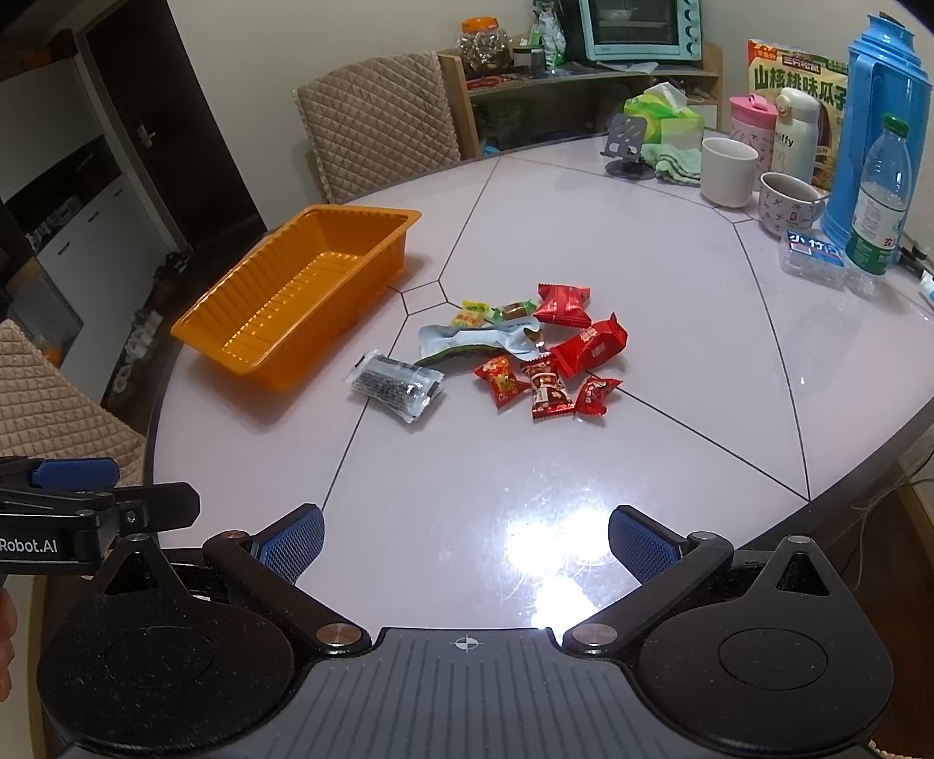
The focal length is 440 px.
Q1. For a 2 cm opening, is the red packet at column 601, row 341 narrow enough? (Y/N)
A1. N

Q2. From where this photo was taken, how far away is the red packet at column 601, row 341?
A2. 34.4 cm

